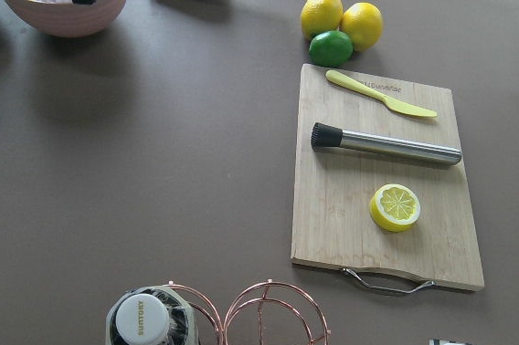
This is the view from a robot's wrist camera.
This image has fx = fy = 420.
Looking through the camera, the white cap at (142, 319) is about 29.2 cm away.
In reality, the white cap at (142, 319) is 3.8 cm wide.
